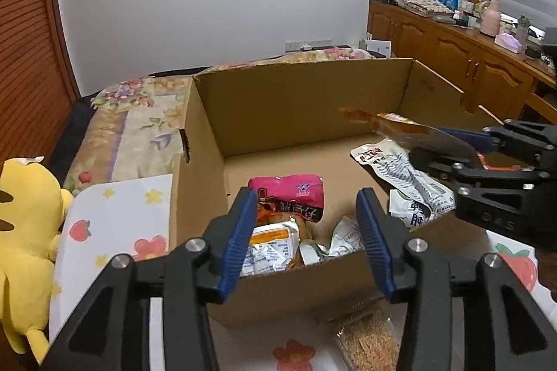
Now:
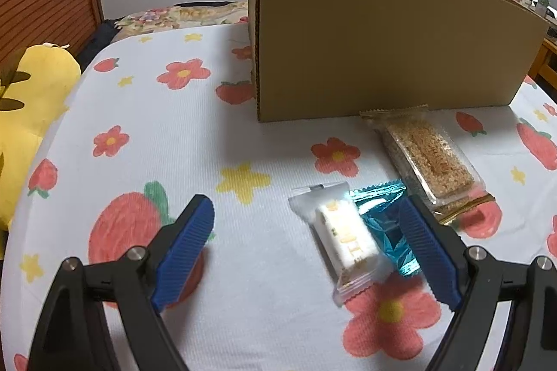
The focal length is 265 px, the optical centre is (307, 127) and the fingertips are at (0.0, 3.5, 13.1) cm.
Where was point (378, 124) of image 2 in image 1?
[332, 324]
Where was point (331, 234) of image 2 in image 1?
out of view
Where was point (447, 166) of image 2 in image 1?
[390, 367]
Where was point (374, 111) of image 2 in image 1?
[327, 316]
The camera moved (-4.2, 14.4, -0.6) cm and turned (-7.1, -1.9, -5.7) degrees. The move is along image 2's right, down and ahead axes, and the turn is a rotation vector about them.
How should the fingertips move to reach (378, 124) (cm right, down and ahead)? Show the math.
Same point in image 1: (332, 324)
Lens distortion: too large to triangulate
Depth by eye ≈ 18.9 cm
Right of the camera = (x - centre x) · depth / focal length = (378 - 307) · 18.9 / 265 = 5.1 cm
Down from the camera = (y - centre y) · depth / focal length = (124 - 127) · 18.9 / 265 = -0.2 cm
From the fingertips = (right, down, depth) - fingertips = (5.1, -0.2, 18.9) - (0.0, 3.5, 13.1) = (5.1, -3.7, 5.8) cm
Between the fingers? no
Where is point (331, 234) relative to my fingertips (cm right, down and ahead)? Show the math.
Same point in image 1: out of view, so can't triangulate
Depth by eye ≈ 12.2 cm
Right of the camera ≈ 1.2 cm
Down from the camera ≈ 5.3 cm
From the fingertips = (right, down, depth) - fingertips = (1.2, 5.3, 12.2) - (0.0, 3.5, 13.1) = (1.2, 1.8, -0.9) cm
Between the fingers? maybe
